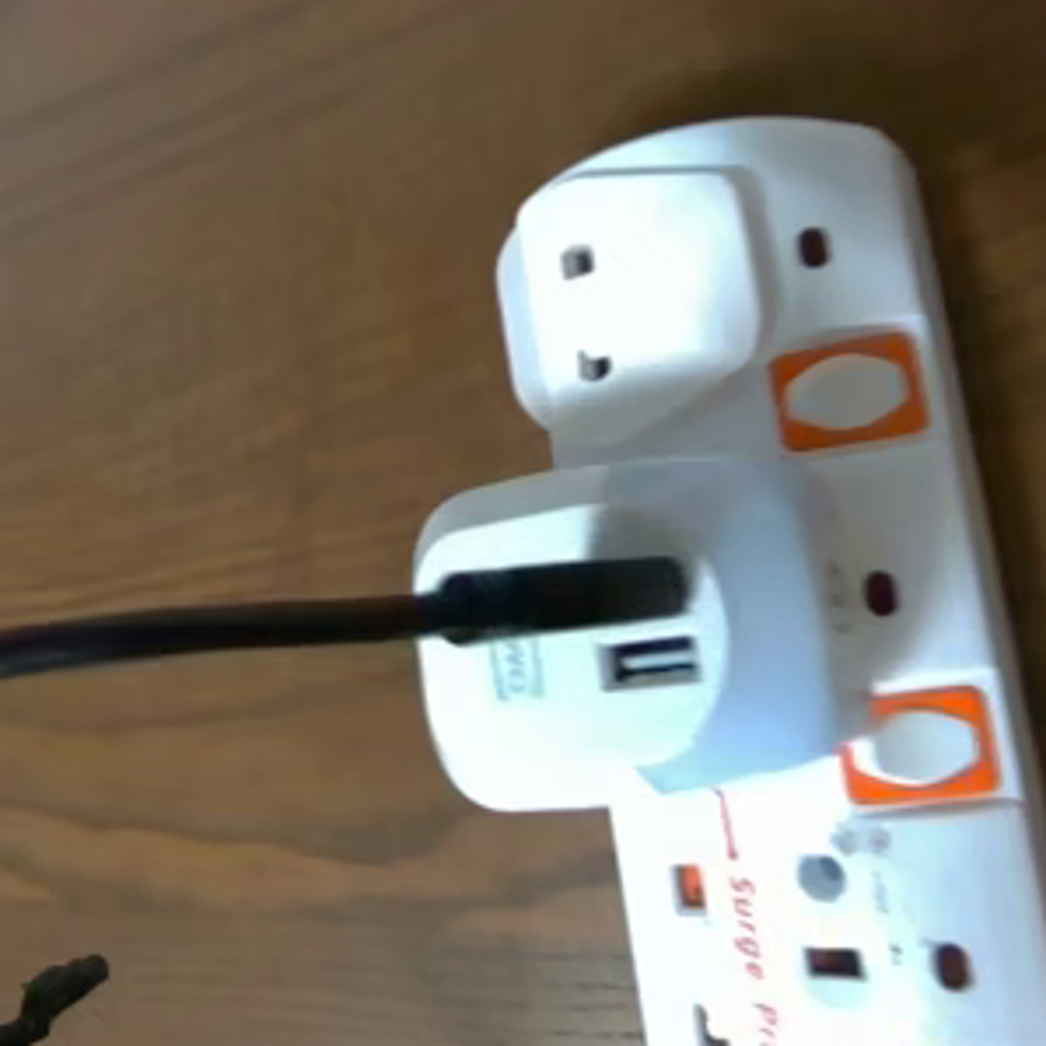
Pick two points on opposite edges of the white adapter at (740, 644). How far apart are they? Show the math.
True span ~ 9.0 cm
Edges: (427, 708), (996, 592)
Span in the image = sqrt((996 - 427)**2 + (708 - 592)**2) = 581 px
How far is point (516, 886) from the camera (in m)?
0.238
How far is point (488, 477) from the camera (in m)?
0.245
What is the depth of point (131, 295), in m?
0.314
